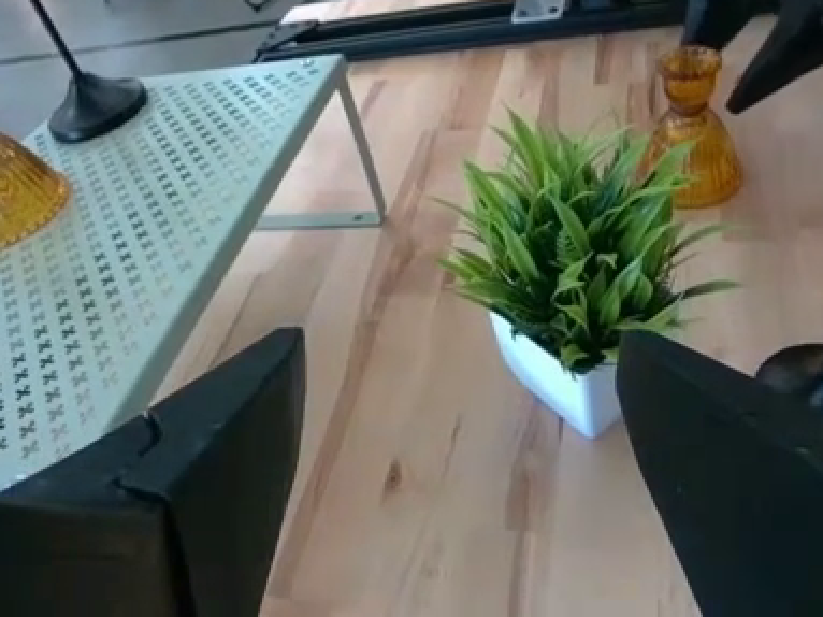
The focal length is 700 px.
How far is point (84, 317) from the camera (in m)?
0.309
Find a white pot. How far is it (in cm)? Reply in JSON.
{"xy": [579, 394], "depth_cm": 31.7}
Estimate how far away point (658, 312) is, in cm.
28.4
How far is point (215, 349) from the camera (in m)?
0.473
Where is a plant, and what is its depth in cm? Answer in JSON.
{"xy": [574, 228], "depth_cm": 27.5}
